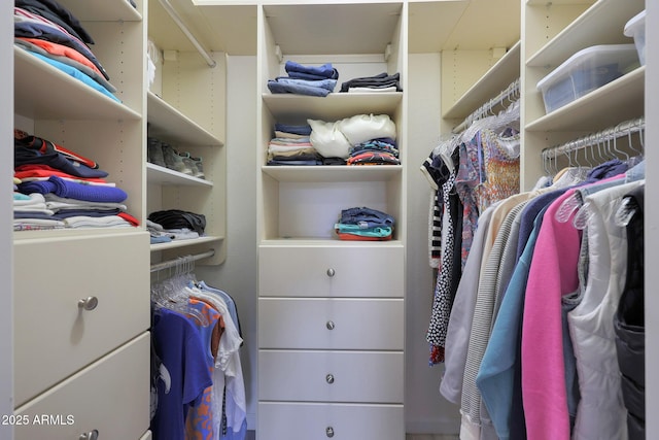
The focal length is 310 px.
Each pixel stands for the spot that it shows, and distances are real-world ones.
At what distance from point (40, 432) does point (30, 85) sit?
2.59ft

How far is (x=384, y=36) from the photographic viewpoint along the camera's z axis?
64.2 inches

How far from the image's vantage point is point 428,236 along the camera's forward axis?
1689 millimetres

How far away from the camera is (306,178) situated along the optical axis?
68.1 inches

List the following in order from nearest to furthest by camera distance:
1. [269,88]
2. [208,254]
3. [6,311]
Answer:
[6,311] < [269,88] < [208,254]

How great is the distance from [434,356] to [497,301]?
622 millimetres

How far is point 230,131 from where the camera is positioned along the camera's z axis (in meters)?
1.85

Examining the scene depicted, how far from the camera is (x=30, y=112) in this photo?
939mm

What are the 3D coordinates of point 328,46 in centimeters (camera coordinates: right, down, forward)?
(0, -95, 172)

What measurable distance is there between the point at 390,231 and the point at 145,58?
1189 mm

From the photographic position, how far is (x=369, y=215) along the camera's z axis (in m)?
1.58

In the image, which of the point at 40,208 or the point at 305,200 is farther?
the point at 305,200

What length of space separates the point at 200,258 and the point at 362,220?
0.87 metres

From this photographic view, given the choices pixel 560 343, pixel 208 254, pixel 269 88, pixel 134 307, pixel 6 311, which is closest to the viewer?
pixel 6 311

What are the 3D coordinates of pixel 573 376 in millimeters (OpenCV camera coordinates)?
(530, 341, 682)

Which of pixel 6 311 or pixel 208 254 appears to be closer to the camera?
pixel 6 311

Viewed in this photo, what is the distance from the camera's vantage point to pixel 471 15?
1481 millimetres

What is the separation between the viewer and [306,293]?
1348 mm

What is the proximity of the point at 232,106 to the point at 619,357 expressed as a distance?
75.6 inches

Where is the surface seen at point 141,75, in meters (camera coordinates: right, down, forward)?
(-0.62, -0.47, 1.03)

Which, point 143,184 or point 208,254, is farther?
point 208,254

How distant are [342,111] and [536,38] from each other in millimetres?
848

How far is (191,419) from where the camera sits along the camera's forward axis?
1166 millimetres
